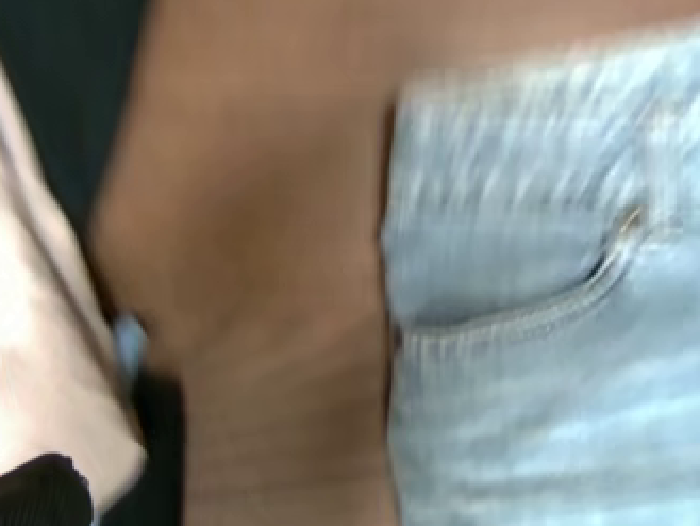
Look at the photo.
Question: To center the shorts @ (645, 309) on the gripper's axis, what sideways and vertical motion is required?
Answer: Move the gripper 98 mm right and 78 mm down.

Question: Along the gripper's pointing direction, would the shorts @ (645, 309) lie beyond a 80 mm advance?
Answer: yes

